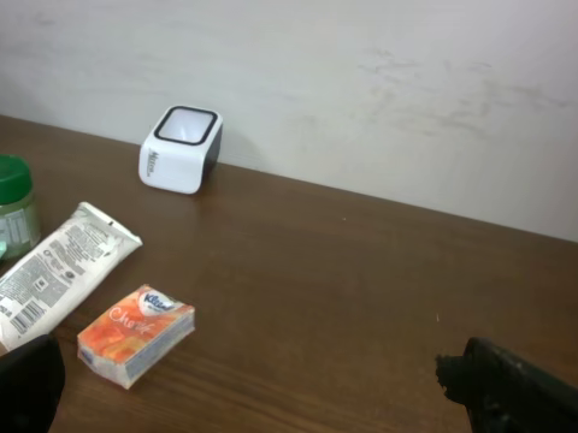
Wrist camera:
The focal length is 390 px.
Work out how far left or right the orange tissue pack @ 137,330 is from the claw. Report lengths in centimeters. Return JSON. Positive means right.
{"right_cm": -8.8}
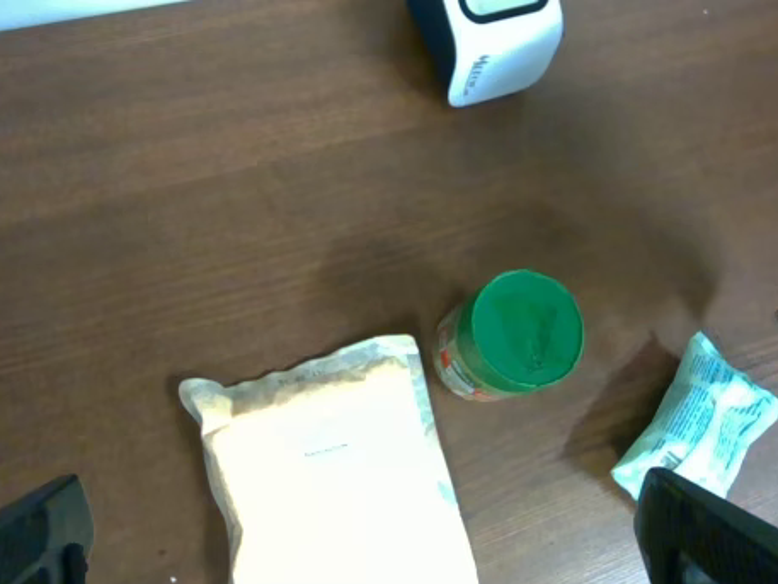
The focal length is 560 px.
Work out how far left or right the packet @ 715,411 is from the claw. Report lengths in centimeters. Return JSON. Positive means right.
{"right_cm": 22.6}
